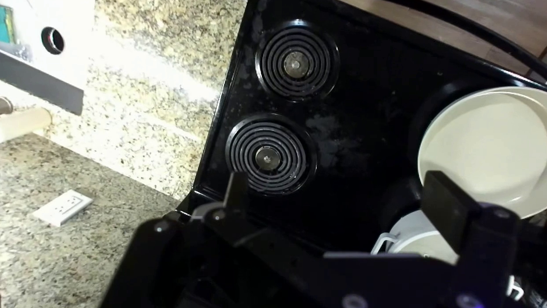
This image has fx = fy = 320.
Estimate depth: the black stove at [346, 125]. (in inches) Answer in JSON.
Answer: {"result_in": 28.8}
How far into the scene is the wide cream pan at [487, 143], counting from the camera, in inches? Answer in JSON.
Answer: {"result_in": 26.0}
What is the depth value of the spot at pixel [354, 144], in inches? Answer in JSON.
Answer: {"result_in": 29.3}
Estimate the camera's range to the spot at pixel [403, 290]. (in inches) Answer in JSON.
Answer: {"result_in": 3.3}
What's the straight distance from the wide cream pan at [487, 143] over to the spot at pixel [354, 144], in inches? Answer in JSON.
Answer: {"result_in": 10.5}
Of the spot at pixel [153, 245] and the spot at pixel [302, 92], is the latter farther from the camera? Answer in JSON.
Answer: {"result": true}
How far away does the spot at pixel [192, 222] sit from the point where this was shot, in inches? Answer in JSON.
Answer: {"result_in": 4.8}
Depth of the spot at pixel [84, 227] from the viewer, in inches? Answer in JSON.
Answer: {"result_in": 28.8}
